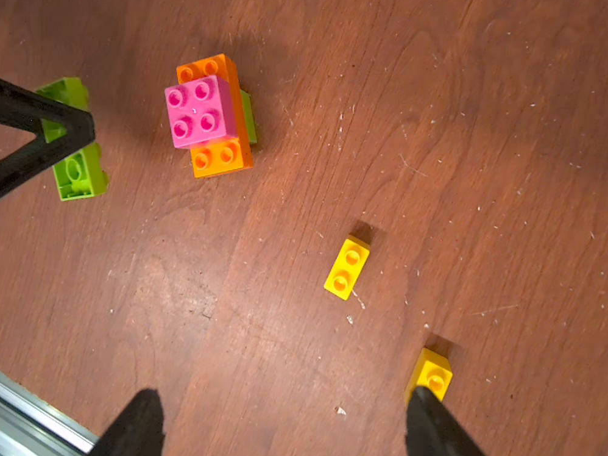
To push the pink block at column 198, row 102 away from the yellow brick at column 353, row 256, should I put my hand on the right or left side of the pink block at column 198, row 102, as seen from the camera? right
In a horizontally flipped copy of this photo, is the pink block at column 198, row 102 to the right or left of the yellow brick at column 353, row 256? right
